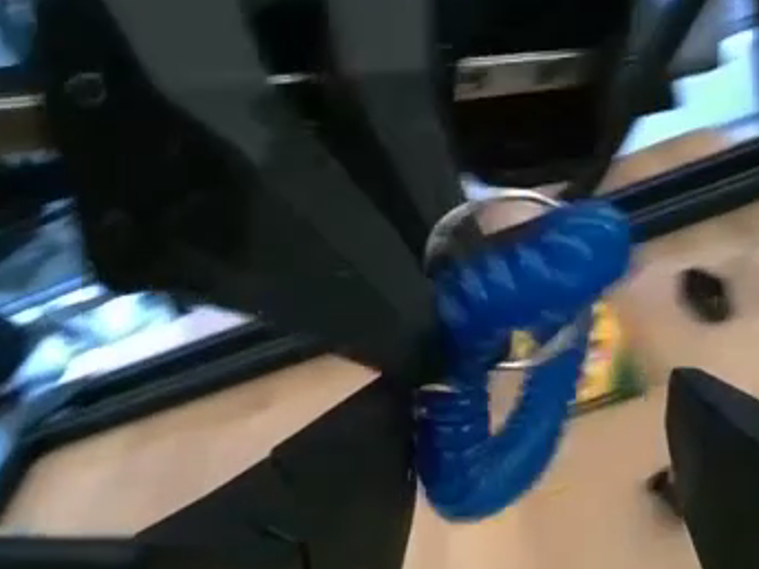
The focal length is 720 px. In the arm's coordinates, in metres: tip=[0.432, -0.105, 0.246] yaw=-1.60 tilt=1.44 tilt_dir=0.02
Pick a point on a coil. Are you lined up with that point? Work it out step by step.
Coil: pixel (510, 349)
Where the gripper would land if it went straight down: (542, 400)
Offset right in the picture ≈ 0.000 m
Offset up in the picture ≈ -0.010 m, ignoring height (the point only appears above the landing spot because of the viewpoint)
Picture right, in the arm's axes = (cos(yaw), sin(yaw)) = (cos(-1.60), sin(-1.60)) = (-0.029, -1.000)
Picture up, in the arm's axes = (-sin(yaw), cos(yaw)) = (1.000, -0.029)
Move = offset right * picture right + offset up * picture up = 0.000 * (-0.029, -1.000) + (-0.010) * (1.000, -0.029) = (-0.010, 0.000) m
New position = tip + move = (0.432, -0.105) + (-0.010, 0.000) = (0.422, -0.105) m
Length of the move = sqrt((-0.010)^2 + 0.000^2) = 0.010 m
Lined up (within 0.02 m)? 0.010 < 0.02, so yes
